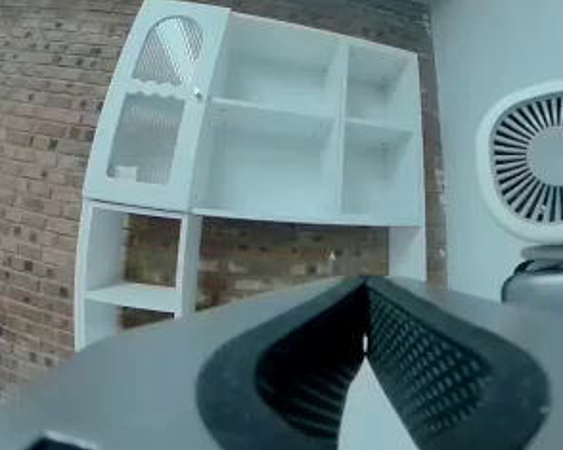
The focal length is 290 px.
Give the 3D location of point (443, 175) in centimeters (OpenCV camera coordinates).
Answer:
(76.5, -20.9, 122.6)

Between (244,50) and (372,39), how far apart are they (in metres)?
0.687

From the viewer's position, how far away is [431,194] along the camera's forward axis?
122.0cm

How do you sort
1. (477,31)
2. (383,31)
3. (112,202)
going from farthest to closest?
1. (383,31)
2. (477,31)
3. (112,202)

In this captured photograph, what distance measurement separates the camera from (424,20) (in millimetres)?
1235

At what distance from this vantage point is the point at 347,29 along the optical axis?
119.1cm

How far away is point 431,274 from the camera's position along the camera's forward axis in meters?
1.217

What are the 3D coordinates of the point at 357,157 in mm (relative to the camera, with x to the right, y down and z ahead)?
(295, -260, 1102)

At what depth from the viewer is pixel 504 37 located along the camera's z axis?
2.463 ft

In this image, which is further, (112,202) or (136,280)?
(136,280)

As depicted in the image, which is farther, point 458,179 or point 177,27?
point 458,179

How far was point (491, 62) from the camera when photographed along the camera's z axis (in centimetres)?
84.6

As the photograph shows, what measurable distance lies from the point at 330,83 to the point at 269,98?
257 mm

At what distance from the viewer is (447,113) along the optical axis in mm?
1175

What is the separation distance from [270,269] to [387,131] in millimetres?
671

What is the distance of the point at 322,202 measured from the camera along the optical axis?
39.13 inches

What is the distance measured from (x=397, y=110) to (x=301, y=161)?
43.8 cm

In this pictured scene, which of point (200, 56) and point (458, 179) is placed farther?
point (458, 179)

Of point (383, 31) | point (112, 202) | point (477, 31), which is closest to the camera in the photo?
point (112, 202)

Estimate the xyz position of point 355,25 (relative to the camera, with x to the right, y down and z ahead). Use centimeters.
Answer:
(33.2, -99.8, 119.3)

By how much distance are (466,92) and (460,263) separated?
0.790 m

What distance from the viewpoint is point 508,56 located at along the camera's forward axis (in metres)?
0.752

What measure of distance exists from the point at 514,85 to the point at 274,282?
1.197 meters
